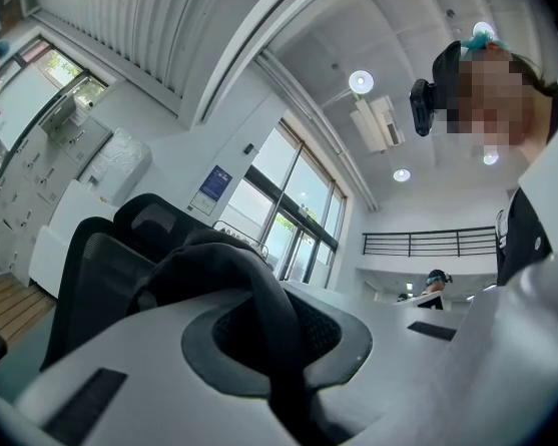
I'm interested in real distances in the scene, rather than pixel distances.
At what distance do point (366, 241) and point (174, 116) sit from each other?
635.3 centimetres

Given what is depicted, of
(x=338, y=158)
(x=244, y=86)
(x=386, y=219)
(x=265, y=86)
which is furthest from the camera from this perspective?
(x=386, y=219)

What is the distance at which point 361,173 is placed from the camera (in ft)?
14.334

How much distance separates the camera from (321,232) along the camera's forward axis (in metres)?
4.006

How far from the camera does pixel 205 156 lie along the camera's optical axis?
1.864 m

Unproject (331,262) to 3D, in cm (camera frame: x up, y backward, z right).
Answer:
(-117.7, -439.3, 155.3)

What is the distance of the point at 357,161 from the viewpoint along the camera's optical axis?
14.838 ft

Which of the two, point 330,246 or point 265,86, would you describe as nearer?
point 265,86

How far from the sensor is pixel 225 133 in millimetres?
2062

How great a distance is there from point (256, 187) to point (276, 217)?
29.71 inches

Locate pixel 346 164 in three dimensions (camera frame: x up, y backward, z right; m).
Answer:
(1.729, -4.204, 2.055)

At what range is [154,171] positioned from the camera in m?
1.431

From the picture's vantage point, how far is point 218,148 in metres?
1.991

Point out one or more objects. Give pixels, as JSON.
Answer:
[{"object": "black strap", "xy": [271, 323]}]

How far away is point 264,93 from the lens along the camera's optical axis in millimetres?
2624

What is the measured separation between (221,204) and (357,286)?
5.258 m

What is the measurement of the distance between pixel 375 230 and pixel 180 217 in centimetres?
608.1
